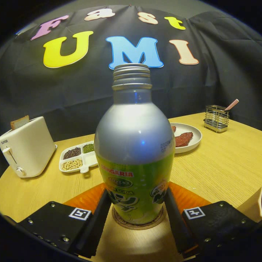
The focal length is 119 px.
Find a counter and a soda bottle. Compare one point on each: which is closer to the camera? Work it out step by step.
Counter: at (229, 163), depth ≈ 21.9 cm
Soda bottle: at (135, 145), depth ≈ 7.2 cm
Depths: 7.2 < 21.9
Closer: soda bottle
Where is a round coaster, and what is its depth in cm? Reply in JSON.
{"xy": [138, 222], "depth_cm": 11.9}
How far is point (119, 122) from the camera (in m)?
0.075
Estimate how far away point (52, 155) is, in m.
0.353
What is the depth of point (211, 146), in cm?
30.4
